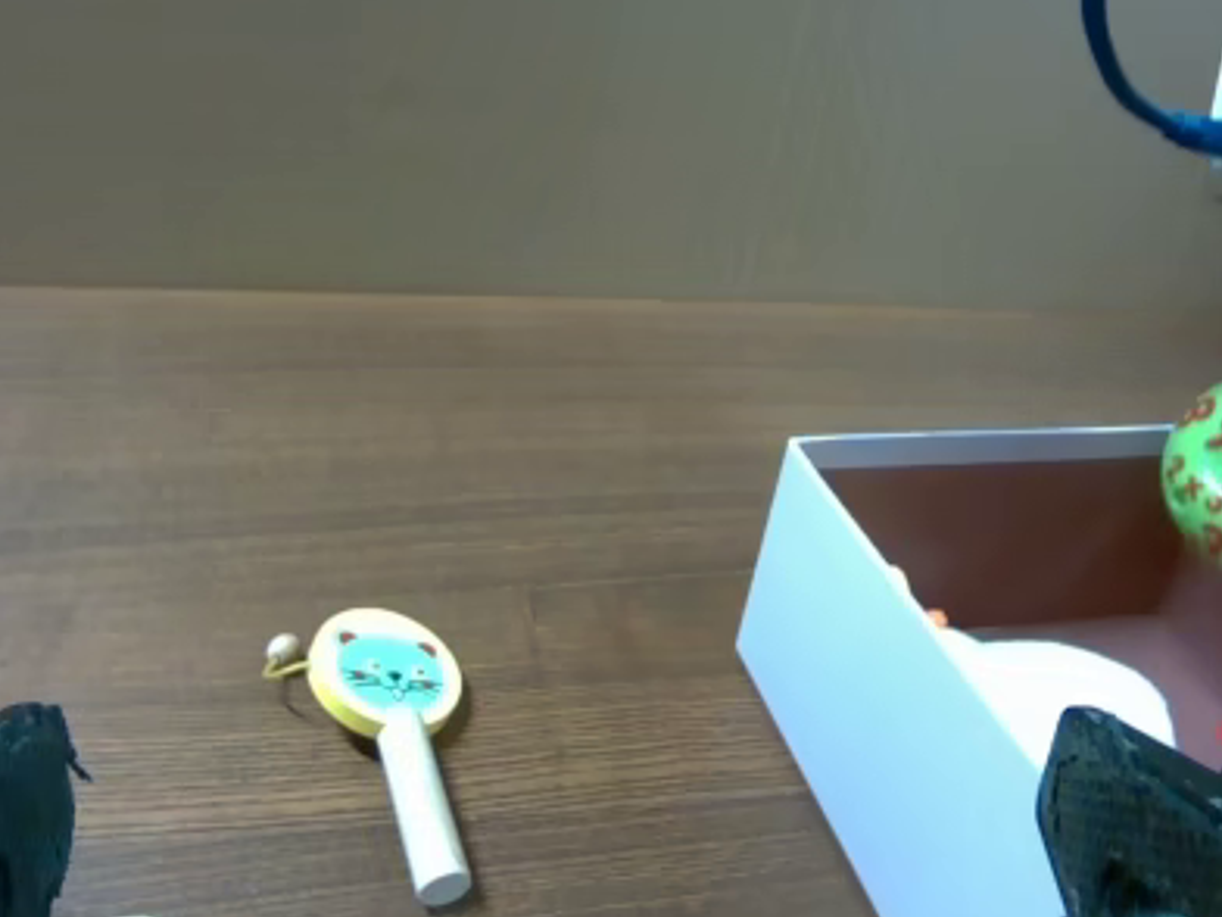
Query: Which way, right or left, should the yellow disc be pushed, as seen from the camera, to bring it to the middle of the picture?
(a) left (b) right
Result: (b) right
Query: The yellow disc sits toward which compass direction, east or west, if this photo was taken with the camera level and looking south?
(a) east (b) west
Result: (a) east
